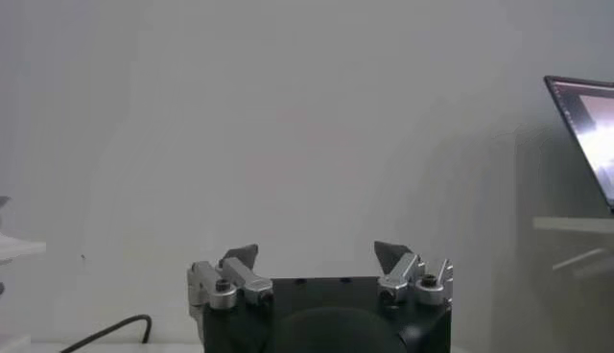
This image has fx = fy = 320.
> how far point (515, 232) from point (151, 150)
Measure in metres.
0.650 metres
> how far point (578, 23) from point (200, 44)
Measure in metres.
0.726 metres
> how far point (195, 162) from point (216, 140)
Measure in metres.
0.051 metres
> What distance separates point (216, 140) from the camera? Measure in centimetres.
54.1 centimetres
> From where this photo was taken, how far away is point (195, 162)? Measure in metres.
0.534 metres
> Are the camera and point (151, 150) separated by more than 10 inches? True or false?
true
